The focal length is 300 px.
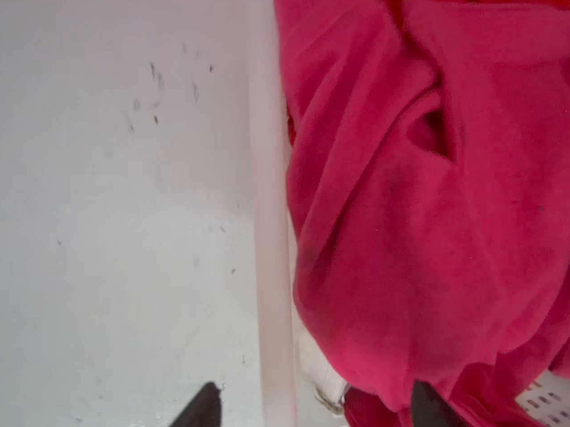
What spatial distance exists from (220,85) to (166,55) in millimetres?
40

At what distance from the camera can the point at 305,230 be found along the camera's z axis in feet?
0.402

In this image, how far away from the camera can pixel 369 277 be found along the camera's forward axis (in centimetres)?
12.1

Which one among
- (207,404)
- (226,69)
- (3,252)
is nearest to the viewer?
(207,404)

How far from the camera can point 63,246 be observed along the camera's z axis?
204mm

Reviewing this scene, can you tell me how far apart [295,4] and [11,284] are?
0.218 metres

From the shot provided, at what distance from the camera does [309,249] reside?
121 millimetres

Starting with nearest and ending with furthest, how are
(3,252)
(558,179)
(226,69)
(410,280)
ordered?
(410,280) → (558,179) → (3,252) → (226,69)

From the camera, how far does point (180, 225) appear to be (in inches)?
8.58

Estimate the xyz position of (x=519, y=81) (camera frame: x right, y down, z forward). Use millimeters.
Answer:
(135, -71, 163)

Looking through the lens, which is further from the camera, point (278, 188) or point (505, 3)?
point (505, 3)

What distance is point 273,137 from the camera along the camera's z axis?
0.429 ft

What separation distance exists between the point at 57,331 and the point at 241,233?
123mm

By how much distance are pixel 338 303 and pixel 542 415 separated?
17.7 centimetres

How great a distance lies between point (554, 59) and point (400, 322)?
0.584ft

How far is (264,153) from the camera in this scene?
5.14 inches

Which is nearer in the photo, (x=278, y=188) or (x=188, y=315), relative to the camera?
(x=278, y=188)

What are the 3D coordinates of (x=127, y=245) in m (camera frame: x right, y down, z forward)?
(-0.102, 0.020, 0.211)

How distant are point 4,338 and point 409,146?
246mm

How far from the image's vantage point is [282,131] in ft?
0.436

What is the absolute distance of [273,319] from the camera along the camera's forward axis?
12.4 centimetres

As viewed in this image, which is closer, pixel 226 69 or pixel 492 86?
pixel 492 86

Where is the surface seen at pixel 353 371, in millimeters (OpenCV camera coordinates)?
(30, 65, 127)
